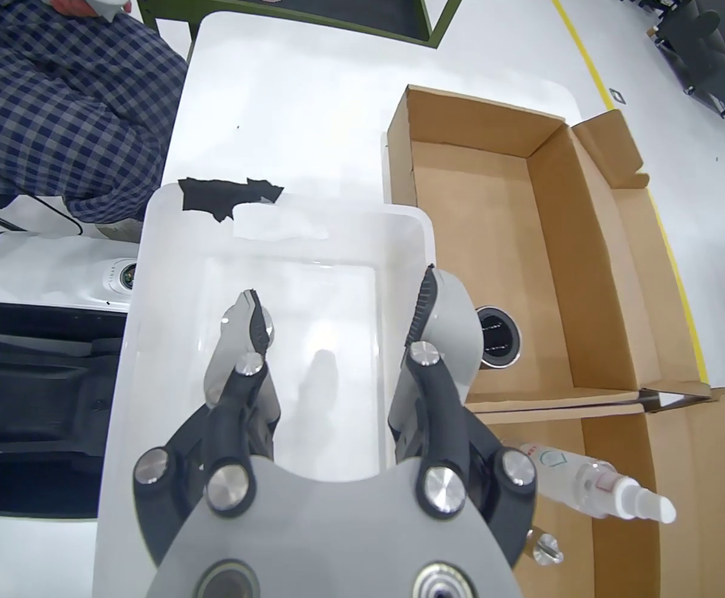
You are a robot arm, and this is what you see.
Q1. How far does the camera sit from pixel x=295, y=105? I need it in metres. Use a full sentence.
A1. The estimated depth of pixel x=295, y=105 from the camera is 0.338 meters.

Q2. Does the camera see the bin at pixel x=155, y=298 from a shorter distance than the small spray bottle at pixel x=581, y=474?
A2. yes

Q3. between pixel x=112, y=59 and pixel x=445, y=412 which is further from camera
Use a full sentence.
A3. Of pixel x=112, y=59 and pixel x=445, y=412, the one with the larger depth is pixel x=112, y=59.

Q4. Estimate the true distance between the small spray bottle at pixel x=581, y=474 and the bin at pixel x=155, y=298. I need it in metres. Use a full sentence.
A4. distance from the small spray bottle at pixel x=581, y=474 to the bin at pixel x=155, y=298 is roughly 0.318 meters

